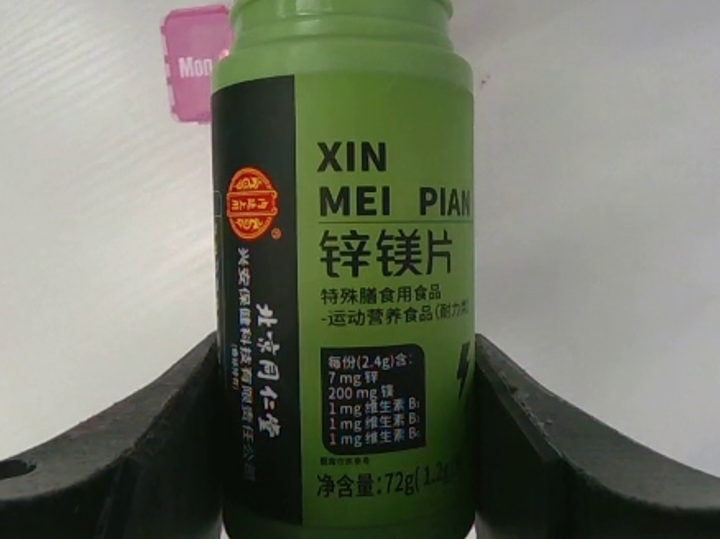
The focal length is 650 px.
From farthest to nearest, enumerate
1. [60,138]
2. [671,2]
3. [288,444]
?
[60,138] → [671,2] → [288,444]

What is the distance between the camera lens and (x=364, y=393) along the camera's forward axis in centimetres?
10.3

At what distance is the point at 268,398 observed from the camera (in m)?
0.107

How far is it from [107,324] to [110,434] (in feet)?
0.668

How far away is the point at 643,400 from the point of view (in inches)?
10.29

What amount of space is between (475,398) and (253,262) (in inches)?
1.93

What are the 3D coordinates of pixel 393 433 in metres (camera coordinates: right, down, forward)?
(0.005, 0.026, 0.104)

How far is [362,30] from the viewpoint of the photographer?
0.102 meters

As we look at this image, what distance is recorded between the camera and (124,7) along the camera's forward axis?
27.1 cm

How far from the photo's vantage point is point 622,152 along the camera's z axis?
25.7 cm

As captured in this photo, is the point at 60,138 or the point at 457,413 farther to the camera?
the point at 60,138

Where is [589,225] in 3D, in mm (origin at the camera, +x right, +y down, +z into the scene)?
(93, -18, 260)

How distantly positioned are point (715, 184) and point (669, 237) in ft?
0.091

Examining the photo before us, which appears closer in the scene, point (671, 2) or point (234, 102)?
point (234, 102)

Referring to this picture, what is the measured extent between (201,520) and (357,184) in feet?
0.202

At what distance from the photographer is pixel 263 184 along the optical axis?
104 mm

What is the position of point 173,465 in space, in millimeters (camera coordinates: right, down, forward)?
(-27, 28, 93)

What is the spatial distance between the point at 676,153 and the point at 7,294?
0.288 meters

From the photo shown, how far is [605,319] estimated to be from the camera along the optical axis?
0.856ft

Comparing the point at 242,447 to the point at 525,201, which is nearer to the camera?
the point at 242,447

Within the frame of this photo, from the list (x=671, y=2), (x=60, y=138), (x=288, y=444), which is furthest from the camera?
(x=60, y=138)

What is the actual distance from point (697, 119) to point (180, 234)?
21.7cm

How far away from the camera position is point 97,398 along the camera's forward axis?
28.1cm
